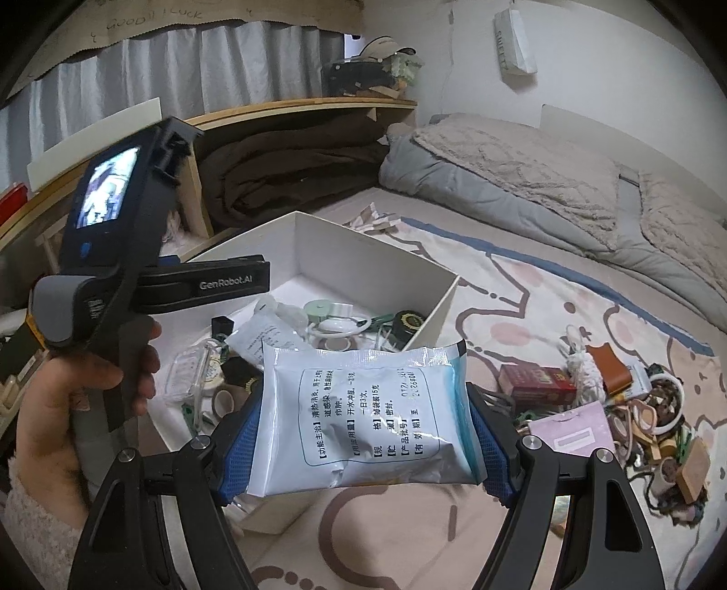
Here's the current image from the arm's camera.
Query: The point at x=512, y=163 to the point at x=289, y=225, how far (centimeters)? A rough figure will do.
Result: About 67 cm.
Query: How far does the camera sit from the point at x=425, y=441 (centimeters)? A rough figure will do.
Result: Close to 8 cm.
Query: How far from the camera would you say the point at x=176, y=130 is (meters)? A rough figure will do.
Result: Maybe 0.09 m.
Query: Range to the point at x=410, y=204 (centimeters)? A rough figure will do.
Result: Roughly 77 cm from the viewpoint.
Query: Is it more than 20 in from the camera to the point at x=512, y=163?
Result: yes
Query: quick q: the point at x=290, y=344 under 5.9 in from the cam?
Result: no
